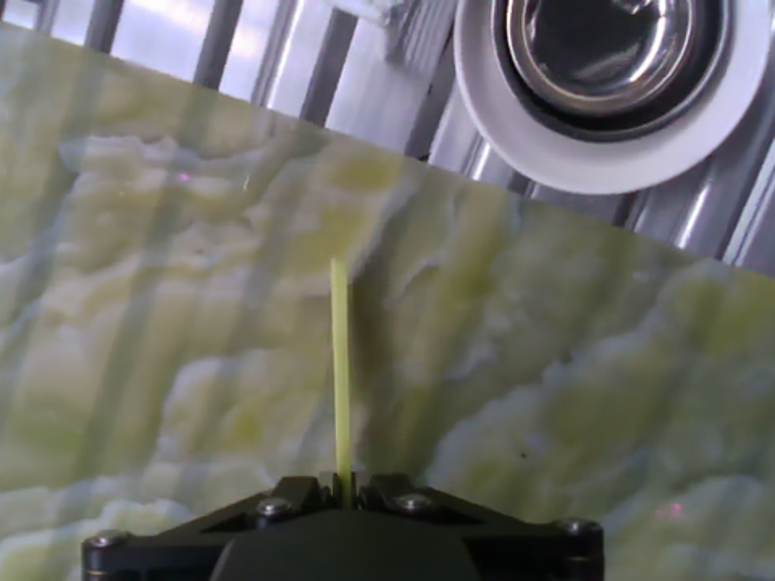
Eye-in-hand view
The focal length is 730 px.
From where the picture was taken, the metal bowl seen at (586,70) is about 9.8 in away.
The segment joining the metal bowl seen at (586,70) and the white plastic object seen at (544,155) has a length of 1.4 in.
